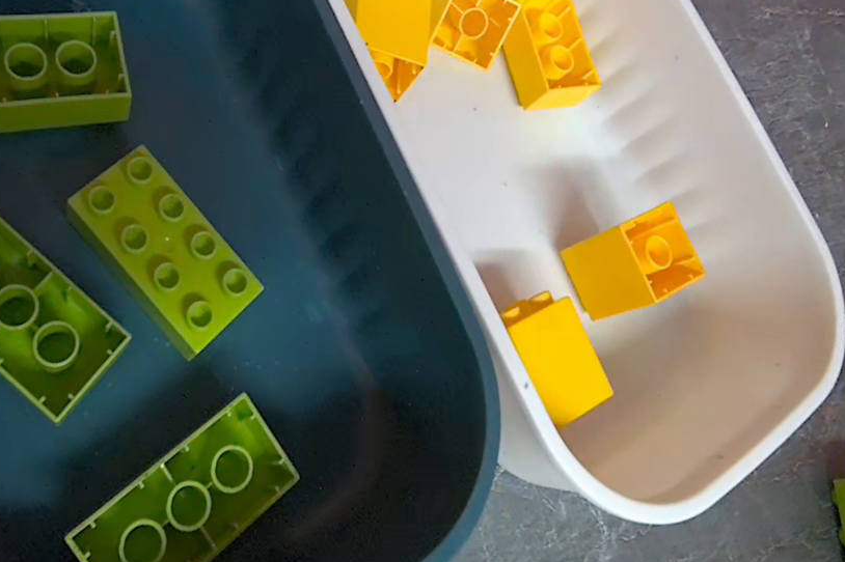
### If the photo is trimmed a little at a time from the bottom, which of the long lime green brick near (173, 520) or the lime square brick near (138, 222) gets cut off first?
the long lime green brick

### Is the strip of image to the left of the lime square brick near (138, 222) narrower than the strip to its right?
yes

